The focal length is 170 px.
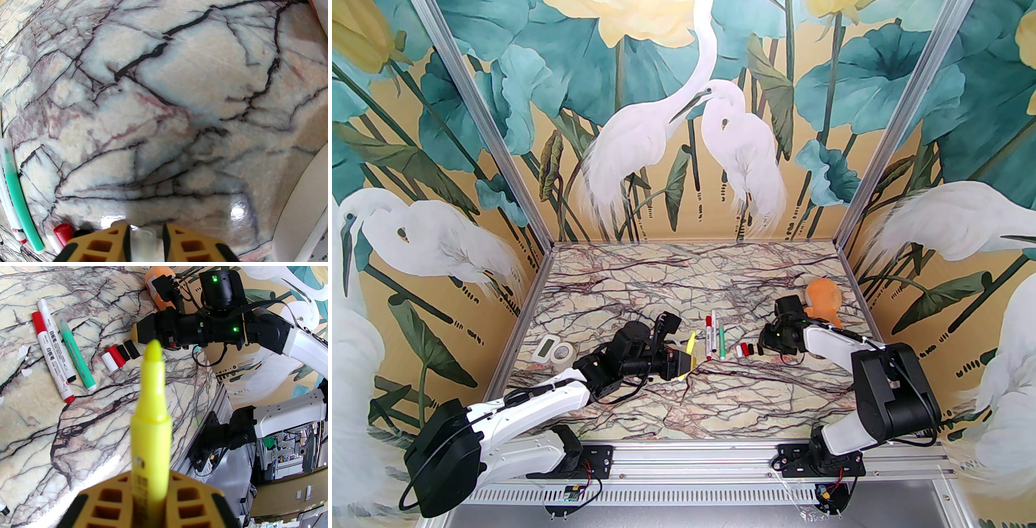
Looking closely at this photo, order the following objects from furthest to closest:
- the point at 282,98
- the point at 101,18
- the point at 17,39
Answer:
the point at 17,39 > the point at 101,18 > the point at 282,98

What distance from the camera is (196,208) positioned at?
8.8 centimetres

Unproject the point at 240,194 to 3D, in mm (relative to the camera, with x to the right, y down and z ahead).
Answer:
(52, 34, 81)

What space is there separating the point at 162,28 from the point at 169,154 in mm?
73

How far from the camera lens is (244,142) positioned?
3.15 inches

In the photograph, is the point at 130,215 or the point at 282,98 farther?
the point at 130,215

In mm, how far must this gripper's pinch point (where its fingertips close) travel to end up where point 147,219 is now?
8

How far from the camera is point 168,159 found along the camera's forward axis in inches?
3.60

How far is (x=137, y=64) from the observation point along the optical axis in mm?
93

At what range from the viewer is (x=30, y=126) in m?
0.12

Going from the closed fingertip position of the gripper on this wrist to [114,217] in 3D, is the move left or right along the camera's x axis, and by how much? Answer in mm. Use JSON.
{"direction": "left", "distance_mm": 24}

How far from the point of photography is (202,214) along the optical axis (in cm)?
8.7

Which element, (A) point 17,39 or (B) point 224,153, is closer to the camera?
(B) point 224,153

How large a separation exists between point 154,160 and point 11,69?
0.594 feet

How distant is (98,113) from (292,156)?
12.1cm

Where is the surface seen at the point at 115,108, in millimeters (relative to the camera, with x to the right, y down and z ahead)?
(-19, -14, 98)

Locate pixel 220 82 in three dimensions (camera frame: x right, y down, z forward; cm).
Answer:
(3.8, -2.6, 8.2)

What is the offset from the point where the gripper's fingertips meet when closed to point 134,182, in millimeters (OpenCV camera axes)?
(-10, -20, 7)

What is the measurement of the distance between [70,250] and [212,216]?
7.7cm

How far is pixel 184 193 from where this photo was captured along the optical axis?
0.09m

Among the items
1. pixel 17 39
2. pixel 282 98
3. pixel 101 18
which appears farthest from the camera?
pixel 17 39

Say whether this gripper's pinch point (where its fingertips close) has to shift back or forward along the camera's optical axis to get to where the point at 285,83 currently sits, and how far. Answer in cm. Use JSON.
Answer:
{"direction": "back", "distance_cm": 1.9}

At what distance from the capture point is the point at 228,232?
0.273 feet

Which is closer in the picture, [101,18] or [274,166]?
[274,166]

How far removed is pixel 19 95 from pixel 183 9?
0.513ft

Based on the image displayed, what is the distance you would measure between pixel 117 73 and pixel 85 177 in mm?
69

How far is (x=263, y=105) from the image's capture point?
7.6 centimetres
